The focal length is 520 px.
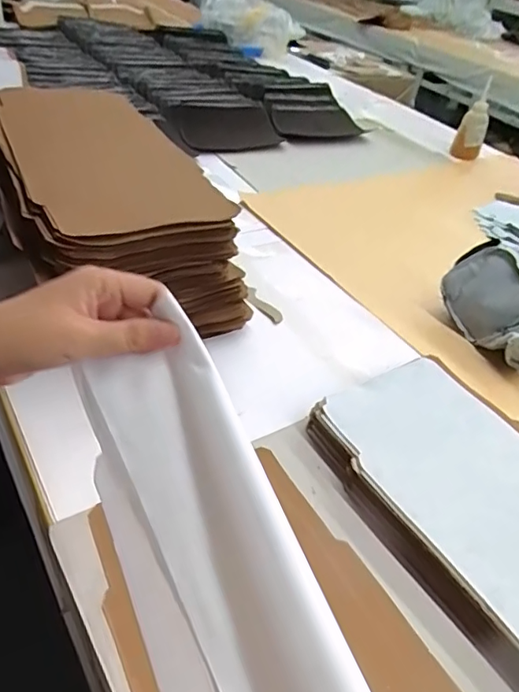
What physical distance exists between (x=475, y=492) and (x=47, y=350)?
36.4 centimetres

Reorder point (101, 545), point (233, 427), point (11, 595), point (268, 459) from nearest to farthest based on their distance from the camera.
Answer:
point (233, 427), point (101, 545), point (268, 459), point (11, 595)

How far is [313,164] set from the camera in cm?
109.5

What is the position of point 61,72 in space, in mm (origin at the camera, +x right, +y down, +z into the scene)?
(-457, -631, 1195)

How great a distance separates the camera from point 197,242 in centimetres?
52.2

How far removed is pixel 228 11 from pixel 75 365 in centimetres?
189.6

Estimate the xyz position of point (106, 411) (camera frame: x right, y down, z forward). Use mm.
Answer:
(-90, 39, 306)

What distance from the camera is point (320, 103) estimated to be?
4.206 ft

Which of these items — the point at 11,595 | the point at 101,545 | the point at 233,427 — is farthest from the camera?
the point at 11,595

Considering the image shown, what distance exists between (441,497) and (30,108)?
68.0 cm

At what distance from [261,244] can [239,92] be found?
634 millimetres

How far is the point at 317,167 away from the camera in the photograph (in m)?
1.09

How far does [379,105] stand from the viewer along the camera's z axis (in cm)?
153.1

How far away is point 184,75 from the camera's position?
1.27 meters

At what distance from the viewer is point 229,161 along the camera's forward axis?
1.01 metres

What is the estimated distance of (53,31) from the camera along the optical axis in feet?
4.13

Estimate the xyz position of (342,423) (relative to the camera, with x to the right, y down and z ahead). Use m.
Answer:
(0.081, 0.075, 0.506)

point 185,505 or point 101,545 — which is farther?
point 101,545

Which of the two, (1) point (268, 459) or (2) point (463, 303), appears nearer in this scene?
(1) point (268, 459)

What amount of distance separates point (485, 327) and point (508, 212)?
48.1 centimetres

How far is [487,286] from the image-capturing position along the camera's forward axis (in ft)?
2.20

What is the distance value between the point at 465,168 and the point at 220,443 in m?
1.14

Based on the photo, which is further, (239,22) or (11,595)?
(239,22)
